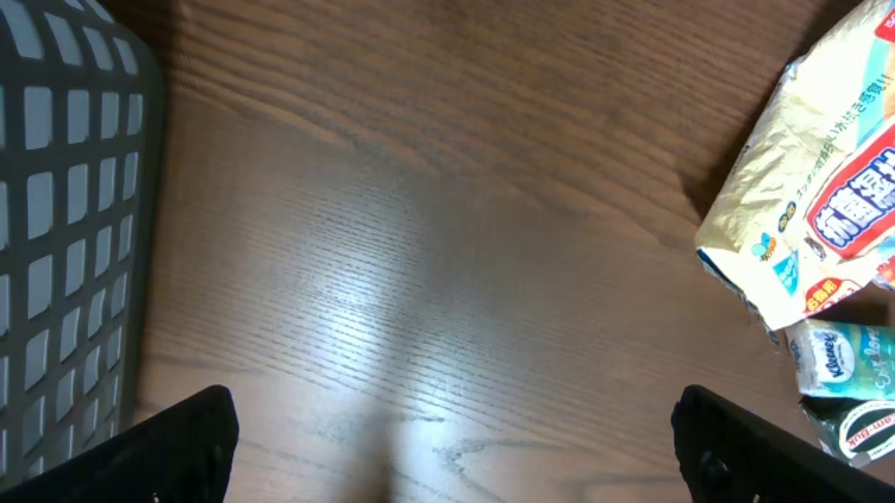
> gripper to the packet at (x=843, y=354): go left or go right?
right
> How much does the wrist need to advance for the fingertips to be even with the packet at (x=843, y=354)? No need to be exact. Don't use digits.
eighteen centimetres
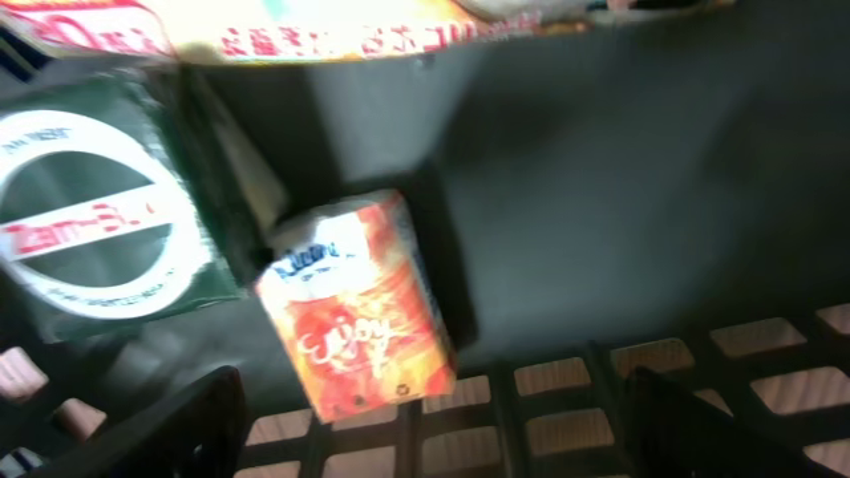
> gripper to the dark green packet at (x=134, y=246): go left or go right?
left
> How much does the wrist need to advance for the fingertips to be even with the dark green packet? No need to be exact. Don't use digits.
three centimetres
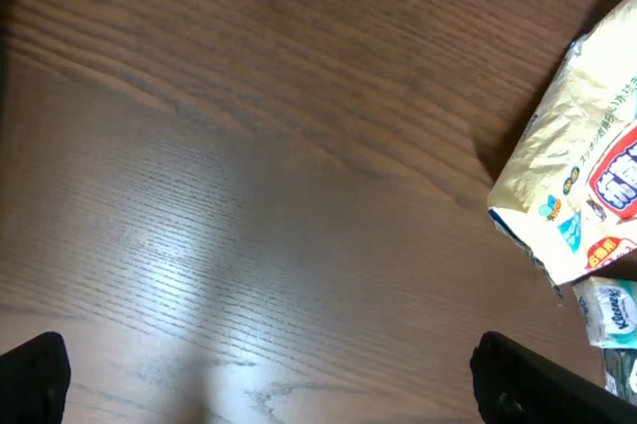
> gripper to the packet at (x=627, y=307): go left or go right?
right
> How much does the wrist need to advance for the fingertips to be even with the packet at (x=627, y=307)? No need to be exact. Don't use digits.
eighteen centimetres
